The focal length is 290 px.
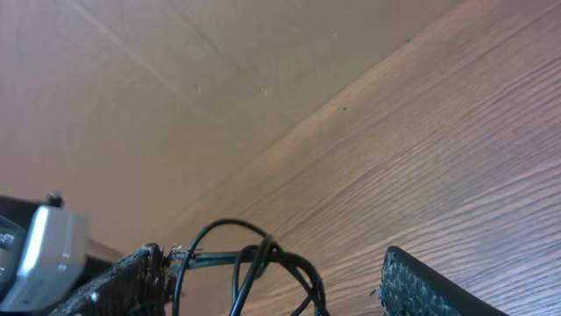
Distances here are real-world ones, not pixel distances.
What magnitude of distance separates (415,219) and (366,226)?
0.07m

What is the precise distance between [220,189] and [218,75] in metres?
0.31

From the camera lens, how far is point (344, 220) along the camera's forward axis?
424 mm

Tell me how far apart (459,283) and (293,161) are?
0.38 m

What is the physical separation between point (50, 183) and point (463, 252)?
3.344 feet

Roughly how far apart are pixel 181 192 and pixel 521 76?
80.2 cm

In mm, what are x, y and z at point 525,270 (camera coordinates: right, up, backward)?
(220, -101, -251)

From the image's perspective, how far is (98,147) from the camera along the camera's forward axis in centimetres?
75.1

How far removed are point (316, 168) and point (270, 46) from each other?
0.27 meters

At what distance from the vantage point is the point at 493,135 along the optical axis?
0.34 meters

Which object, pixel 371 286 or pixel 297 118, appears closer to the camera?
pixel 371 286

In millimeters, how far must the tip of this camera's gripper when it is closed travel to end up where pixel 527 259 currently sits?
282

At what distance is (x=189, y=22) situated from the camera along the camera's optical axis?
0.56 metres

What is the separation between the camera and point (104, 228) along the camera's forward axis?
95.8cm

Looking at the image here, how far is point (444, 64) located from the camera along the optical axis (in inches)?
18.27

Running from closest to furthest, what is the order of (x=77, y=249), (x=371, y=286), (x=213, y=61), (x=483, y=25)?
(x=77, y=249) → (x=371, y=286) → (x=483, y=25) → (x=213, y=61)

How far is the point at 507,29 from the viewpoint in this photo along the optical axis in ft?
1.37

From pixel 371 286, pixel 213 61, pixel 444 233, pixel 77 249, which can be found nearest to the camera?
pixel 77 249

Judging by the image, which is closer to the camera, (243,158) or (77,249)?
(77,249)

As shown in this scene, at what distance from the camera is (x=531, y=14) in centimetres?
40.2

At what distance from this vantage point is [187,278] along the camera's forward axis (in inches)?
25.09

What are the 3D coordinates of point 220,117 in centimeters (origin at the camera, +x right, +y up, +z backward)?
(-13.9, 9.6, -68.9)

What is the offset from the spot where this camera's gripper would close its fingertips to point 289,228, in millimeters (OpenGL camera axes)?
(20, -90, -402)

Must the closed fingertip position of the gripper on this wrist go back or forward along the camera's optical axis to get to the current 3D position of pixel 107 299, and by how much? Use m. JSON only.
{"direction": "back", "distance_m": 0.033}

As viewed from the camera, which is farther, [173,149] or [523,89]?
[173,149]

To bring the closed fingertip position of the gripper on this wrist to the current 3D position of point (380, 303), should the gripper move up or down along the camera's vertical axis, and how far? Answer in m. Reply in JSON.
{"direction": "down", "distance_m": 0.131}

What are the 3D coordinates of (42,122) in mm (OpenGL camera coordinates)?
(-588, 86, -704)
